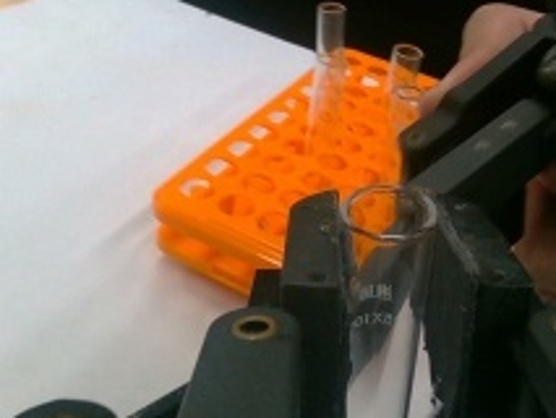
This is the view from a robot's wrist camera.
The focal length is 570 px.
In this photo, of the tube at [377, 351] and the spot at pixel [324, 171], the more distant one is the spot at pixel [324, 171].
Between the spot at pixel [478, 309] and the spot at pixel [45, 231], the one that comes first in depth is the spot at pixel [478, 309].
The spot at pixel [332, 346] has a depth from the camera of 8.0 cm.
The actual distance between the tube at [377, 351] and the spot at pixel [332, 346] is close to 1.8 cm.
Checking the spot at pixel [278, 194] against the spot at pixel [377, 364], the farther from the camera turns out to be the spot at pixel [278, 194].
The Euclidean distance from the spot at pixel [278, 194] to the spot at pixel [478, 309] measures 21.9 cm.
